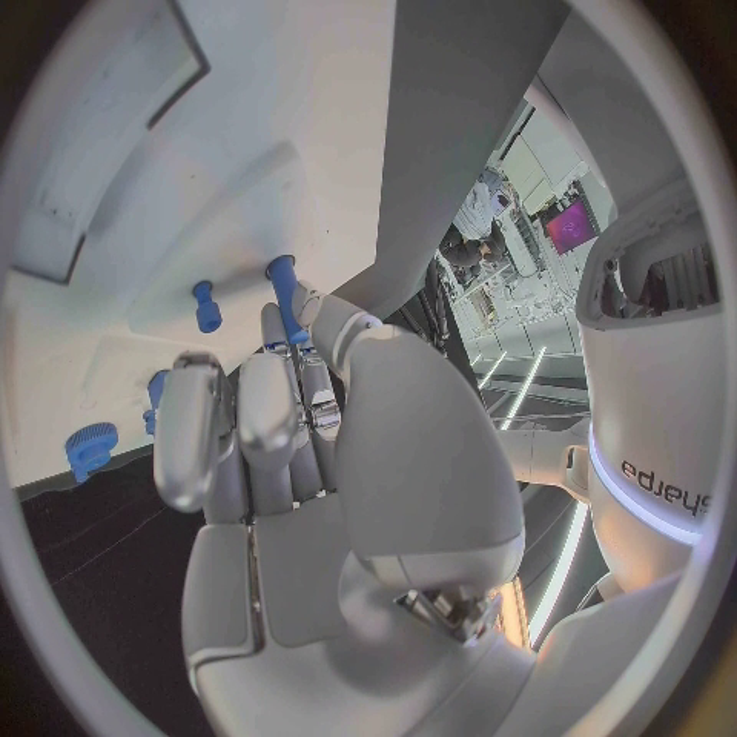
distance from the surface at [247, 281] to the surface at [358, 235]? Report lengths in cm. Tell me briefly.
That's roughly 9.2 centimeters.

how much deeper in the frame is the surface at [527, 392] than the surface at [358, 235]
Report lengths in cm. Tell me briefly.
Around 308.8 centimeters deeper.

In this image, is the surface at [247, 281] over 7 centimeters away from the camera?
yes

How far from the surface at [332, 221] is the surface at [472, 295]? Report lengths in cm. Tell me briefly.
Just about 376.9 centimeters.

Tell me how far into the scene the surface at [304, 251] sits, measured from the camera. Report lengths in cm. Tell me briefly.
Around 13.0 centimeters.

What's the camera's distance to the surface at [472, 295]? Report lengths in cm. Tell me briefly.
I'd say 321.2 centimeters.

